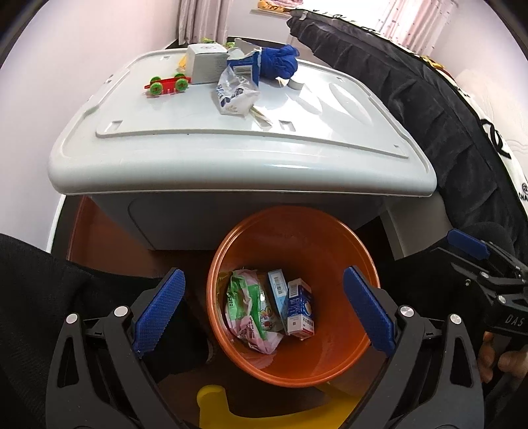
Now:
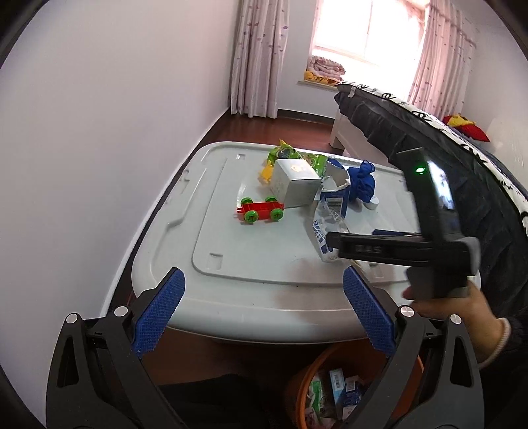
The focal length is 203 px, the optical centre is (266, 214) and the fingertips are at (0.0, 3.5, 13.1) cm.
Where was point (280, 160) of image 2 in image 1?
[191, 44]
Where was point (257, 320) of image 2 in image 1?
[135, 161]
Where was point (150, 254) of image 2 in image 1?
[65, 136]
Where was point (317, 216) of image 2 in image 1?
[221, 81]
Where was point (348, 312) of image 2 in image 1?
[237, 152]
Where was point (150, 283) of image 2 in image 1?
[58, 156]
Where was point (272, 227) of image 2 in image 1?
[177, 96]
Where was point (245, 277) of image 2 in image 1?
[136, 131]
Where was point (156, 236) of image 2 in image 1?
[74, 123]
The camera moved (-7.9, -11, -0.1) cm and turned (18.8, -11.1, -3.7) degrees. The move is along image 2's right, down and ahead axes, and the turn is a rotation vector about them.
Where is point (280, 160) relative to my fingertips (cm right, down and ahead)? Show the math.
In image 1: (191, 44)
Lens distortion: too large to triangulate
Depth ≈ 34.0 cm
Right of the camera ≈ 2.4 cm
Down from the camera ≈ -9.3 cm
Offset = (right, down, depth) − fingertips = (2.4, -9.3, 34.0) − (0.0, 3.5, 13.1) = (2.4, -12.8, 20.9) cm
Between the fingers? no
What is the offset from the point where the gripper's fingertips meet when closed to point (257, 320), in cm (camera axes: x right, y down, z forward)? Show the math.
In image 1: (135, 161)
Lens distortion: too large to triangulate
Depth ≈ 18.9 cm
Right of the camera ≈ -0.9 cm
Down from the camera ≈ 11.0 cm
Offset = (right, down, depth) − fingertips = (-0.9, 11.0, 18.9) − (0.0, 3.5, 13.1) = (-0.9, 7.5, 5.8) cm
Between the fingers? no
